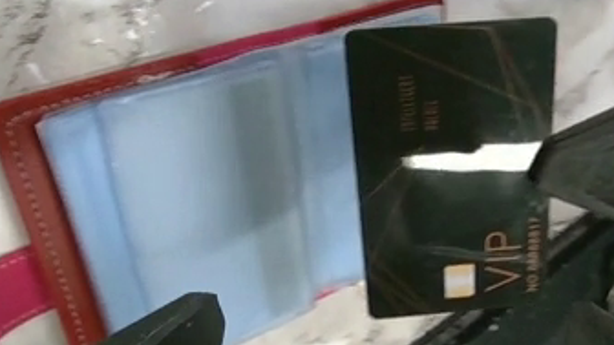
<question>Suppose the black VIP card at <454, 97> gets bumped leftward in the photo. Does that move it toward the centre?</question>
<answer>yes</answer>
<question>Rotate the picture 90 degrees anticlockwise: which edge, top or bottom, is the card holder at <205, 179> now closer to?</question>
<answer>bottom</answer>
